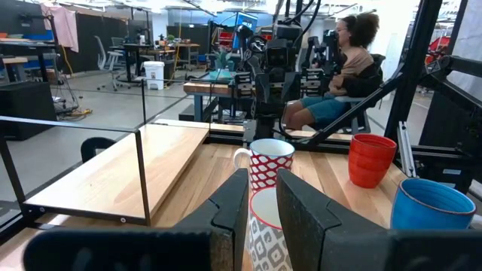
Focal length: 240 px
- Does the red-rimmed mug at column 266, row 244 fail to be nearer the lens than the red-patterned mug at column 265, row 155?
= no
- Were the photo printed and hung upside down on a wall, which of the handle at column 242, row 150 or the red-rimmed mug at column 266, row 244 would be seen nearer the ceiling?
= the red-rimmed mug
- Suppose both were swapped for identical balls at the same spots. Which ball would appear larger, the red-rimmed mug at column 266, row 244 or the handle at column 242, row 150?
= the red-rimmed mug
